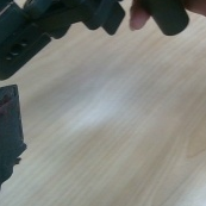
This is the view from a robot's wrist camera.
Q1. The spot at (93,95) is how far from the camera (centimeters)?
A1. Roughly 27.6 centimeters from the viewpoint.

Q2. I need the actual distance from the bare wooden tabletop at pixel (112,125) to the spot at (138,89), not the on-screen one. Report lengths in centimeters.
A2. About 5.5 centimeters, straight-line.

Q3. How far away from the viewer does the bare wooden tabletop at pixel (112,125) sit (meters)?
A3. I'd say 0.254 meters.

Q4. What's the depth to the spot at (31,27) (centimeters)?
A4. The depth is 11.8 centimeters.

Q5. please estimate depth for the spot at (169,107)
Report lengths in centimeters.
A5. Somewhere near 27.0 centimeters.

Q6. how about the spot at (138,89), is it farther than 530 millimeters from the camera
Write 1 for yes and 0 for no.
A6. 0

